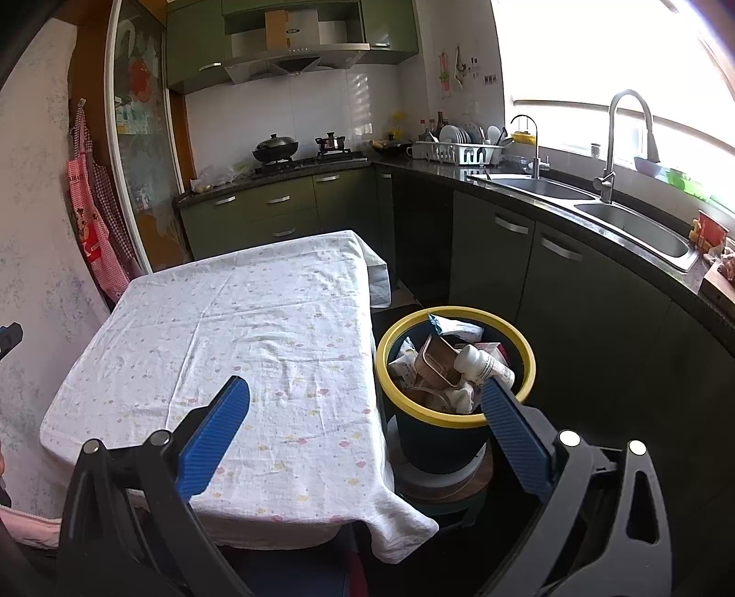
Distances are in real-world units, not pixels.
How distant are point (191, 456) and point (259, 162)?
2.227 meters

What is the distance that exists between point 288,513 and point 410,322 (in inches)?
13.46

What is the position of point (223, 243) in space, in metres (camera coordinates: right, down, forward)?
(-0.891, -0.366, 1.621)

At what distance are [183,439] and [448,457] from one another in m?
0.436

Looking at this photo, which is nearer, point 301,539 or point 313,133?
point 301,539

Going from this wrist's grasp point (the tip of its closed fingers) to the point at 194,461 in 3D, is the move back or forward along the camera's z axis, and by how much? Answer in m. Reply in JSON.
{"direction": "back", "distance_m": 0.067}

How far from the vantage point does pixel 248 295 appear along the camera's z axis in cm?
48.8

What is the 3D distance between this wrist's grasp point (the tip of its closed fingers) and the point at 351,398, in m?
0.170

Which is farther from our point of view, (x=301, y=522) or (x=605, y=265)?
(x=605, y=265)

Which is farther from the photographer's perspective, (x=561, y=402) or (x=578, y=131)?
(x=578, y=131)

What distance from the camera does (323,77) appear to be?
164.2 centimetres

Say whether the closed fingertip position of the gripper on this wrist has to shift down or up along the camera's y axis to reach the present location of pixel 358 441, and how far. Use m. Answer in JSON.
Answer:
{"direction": "down", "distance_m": 0.094}

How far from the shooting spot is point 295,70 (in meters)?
1.442

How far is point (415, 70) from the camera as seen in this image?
1.533 metres

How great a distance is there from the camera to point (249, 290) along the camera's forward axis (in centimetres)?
49.8

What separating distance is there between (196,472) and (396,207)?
154.2 centimetres

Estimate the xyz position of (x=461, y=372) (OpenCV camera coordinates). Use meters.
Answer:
(0.131, 0.096, 0.356)

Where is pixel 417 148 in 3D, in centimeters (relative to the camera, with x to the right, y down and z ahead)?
(32.8, -92.4, 151.6)

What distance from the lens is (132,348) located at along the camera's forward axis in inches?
14.74

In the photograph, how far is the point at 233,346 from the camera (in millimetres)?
368

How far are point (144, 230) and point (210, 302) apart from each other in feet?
3.331

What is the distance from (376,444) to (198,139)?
2316mm

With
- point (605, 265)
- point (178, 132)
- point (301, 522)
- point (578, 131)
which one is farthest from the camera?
point (178, 132)

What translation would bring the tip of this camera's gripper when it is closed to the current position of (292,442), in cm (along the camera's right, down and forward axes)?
(-7.0, 10.0, 11.3)

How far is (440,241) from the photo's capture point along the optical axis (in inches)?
44.19

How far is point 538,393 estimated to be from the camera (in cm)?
70.3

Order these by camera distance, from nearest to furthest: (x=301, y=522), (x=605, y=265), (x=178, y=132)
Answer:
(x=301, y=522) → (x=605, y=265) → (x=178, y=132)
